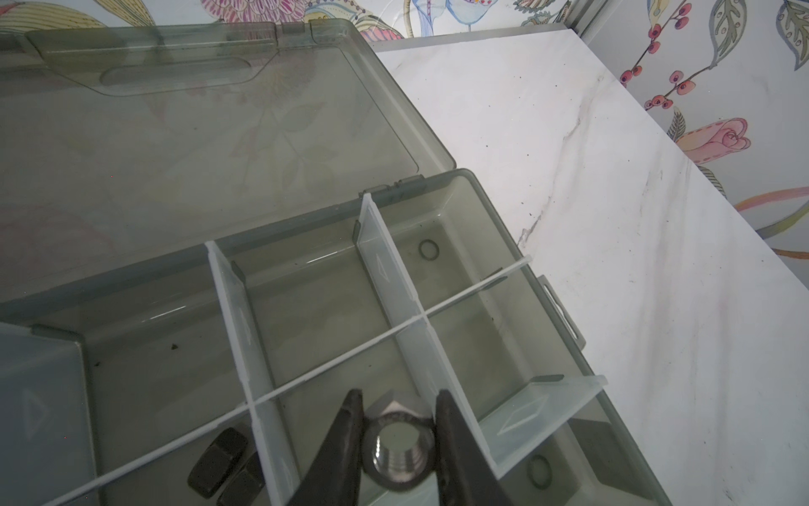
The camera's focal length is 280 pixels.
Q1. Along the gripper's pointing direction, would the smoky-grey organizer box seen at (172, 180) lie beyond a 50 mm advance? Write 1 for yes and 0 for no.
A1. 1

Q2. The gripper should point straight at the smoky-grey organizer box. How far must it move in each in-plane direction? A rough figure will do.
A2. 144 mm to the left, then 41 mm up

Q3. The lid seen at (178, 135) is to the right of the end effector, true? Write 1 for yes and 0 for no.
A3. 0

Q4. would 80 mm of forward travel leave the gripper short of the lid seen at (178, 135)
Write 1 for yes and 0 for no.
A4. 1

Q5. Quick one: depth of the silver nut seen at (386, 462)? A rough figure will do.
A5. 70 mm

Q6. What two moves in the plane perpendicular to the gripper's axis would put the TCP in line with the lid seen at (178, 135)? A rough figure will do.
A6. 151 mm to the left, then 63 mm up

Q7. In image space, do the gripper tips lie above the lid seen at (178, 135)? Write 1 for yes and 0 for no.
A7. 0

